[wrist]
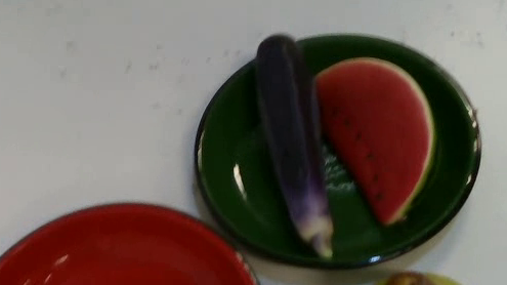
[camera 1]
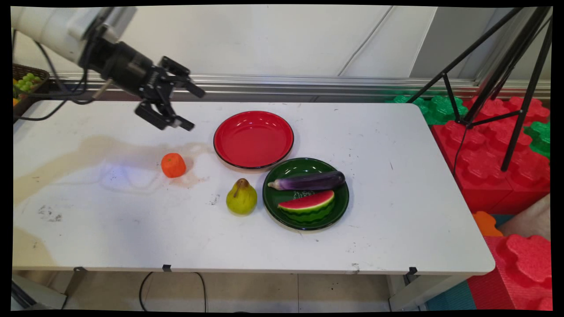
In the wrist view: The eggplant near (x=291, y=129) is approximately 4.2 cm in width.
